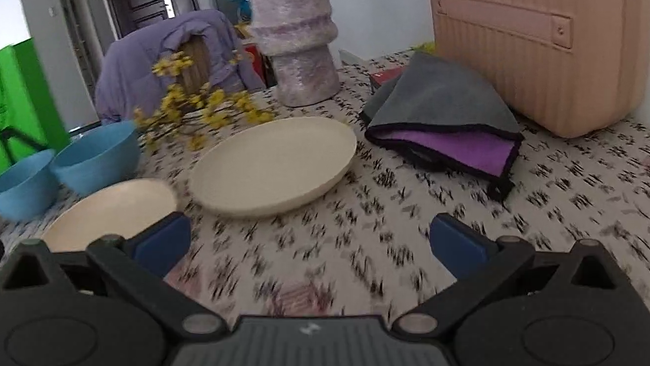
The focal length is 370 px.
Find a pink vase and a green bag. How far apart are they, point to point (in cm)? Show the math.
Pink vase: pixel (292, 26), depth ≈ 54.6 cm
Green bag: pixel (17, 121), depth ≈ 51.3 cm
Difference in the image plane ≈ 52.6 cm
Depth difference = 54.6 - 51.3 = 3.3 cm
Straight-line distance = sqrt(difference in the image plane^2 + depth difference^2) = sqrt(52.6^2 + 3.3^2) = 52.7 cm
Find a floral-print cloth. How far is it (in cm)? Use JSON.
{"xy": [353, 252], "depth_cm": 28.4}
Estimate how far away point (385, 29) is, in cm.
108.6
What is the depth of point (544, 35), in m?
0.302
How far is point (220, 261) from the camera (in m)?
0.307
